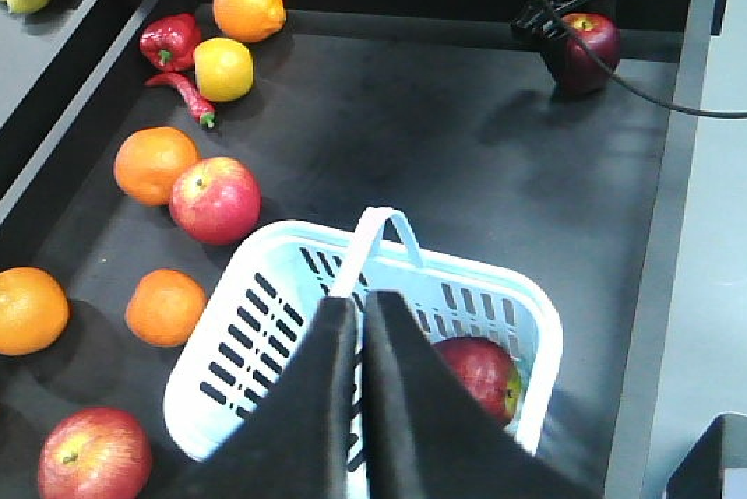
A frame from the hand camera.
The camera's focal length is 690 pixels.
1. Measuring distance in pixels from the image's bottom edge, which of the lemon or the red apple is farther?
The lemon
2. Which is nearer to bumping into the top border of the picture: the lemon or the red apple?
The lemon
